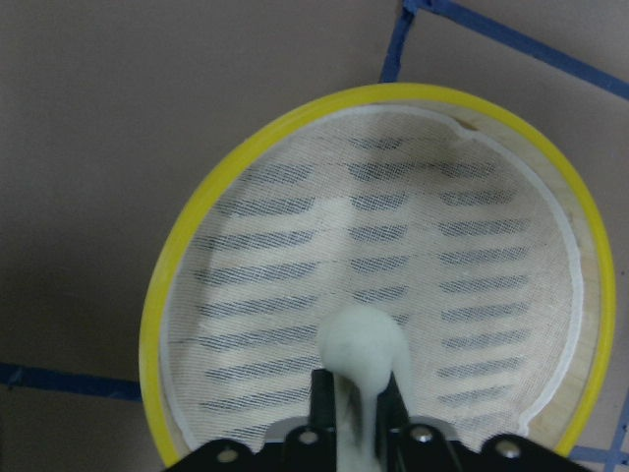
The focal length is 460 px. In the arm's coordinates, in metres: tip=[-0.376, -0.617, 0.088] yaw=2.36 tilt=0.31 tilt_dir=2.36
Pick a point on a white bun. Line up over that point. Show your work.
White bun: at (362, 345)
Where the gripper would land: (352, 401)
Gap right in the image ≈ 0.006 m
Gap up in the image ≈ 0.018 m
Image right, in the arm's axes = (cos(yaw), sin(yaw)) = (cos(2.36), sin(2.36)) = (-0.710, 0.704)
Image up, in the arm's axes = (-sin(yaw), cos(yaw)) = (-0.704, -0.710)
Move = gap right × image right + gap up × image up = 0.006 × (-0.710, 0.704) + 0.018 × (-0.704, -0.710) = (-0.017, -0.009) m
Target = tip + move = (-0.376, -0.617) + (-0.017, -0.009) = (-0.393, -0.626) m
Distance to move = √((-0.017)² + (-0.009)²) = 0.019 m
Lined up before the move (within 0.02 m)? 0.019 < 0.02, so yes
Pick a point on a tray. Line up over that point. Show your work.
Tray: at (441, 245)
Where the gripper would land: (352, 401)
Gap right in the image ≈ 0.072 m
Gap up in the image ≈ 0.044 m
Image right, in the arm's axes = (cos(yaw), sin(yaw)) = (cos(2.36), sin(2.36)) = (-0.710, 0.704)
Image up, in the arm's axes = (-sin(yaw), cos(yaw)) = (-0.704, -0.710)
Move = gap right × image right + gap up × image up = 0.072 × (-0.710, 0.704) + 0.044 × (-0.704, -0.710) = (-0.082, 0.019) m
Target = tip + move = (-0.376, -0.617) + (-0.082, 0.019) = (-0.458, -0.598) m
Distance to move = √((-0.082)² + 0.019²) = 0.084 m
Lined up before the move (within 0.02 m)? 0.084 ≥ 0.02, so no
